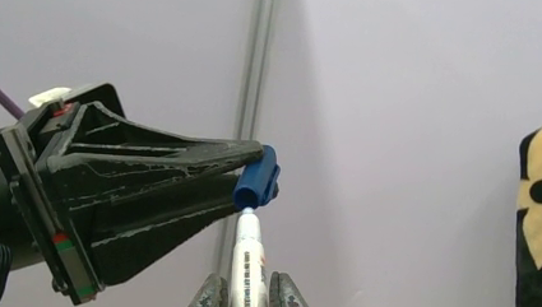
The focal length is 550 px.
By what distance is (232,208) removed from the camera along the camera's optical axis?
23.0cm

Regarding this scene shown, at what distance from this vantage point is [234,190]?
230 mm

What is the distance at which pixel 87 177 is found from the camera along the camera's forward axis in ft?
0.696

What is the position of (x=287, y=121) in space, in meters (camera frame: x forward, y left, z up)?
(0.964, -0.029, 0.053)

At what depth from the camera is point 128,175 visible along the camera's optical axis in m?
0.215

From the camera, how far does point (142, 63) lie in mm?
813

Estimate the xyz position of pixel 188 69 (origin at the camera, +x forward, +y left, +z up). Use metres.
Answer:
(0.887, 0.131, 0.131)

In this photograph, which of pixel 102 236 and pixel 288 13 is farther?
pixel 288 13

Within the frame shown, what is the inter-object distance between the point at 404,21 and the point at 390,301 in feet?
1.398

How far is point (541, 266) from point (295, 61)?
0.530m

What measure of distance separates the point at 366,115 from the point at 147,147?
666 mm

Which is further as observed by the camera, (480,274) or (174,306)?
(174,306)

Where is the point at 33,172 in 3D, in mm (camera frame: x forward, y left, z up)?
(214, 92, -8)

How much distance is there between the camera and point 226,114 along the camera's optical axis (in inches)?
38.05

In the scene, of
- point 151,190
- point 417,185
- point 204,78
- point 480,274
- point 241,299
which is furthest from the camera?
point 204,78

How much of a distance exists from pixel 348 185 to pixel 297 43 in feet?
0.861

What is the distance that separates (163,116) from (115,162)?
653 millimetres

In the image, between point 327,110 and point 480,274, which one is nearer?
point 480,274

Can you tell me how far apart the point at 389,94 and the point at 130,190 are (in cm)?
69.3

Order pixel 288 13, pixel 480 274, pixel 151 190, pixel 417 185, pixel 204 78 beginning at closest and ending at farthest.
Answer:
pixel 151 190 → pixel 480 274 → pixel 417 185 → pixel 204 78 → pixel 288 13

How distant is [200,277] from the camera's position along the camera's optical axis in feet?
3.171

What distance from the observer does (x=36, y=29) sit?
68.1cm

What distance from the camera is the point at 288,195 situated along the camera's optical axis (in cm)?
94.7
